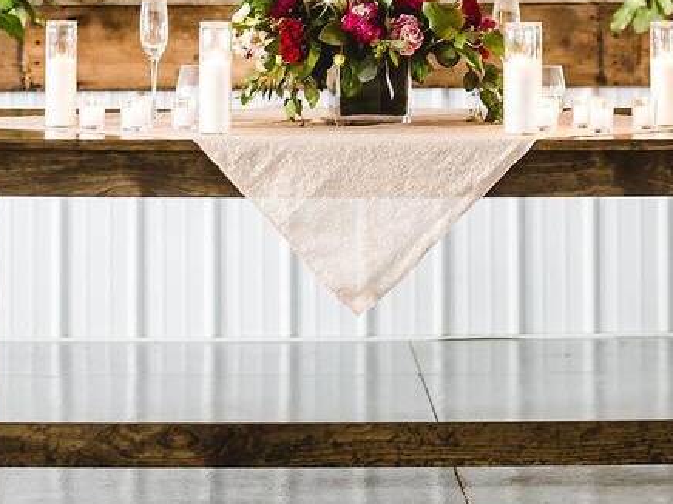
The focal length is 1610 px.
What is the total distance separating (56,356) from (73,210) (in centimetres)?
52

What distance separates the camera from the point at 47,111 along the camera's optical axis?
126 inches

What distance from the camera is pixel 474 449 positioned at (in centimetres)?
306

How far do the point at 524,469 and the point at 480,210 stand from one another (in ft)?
5.73

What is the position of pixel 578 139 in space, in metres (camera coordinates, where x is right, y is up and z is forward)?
(0.43, 0.20, 2.84)

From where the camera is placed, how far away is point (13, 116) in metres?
3.56

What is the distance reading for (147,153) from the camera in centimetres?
283

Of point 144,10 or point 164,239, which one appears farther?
point 164,239

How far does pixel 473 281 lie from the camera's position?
519 centimetres

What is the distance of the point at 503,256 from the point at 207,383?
1172 mm

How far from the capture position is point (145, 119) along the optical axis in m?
3.08

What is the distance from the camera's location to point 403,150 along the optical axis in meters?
2.82

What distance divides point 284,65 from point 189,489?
2.95 feet

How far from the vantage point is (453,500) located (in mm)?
3251

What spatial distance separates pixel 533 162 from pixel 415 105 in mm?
2313

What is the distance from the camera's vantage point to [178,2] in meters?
5.00

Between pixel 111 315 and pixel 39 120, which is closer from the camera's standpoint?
pixel 39 120

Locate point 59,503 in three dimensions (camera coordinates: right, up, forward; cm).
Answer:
(-55, -50, 324)

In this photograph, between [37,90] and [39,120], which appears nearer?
[39,120]

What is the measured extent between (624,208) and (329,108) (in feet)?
6.90

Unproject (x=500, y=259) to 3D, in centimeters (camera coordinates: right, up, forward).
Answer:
(53, -2, 519)
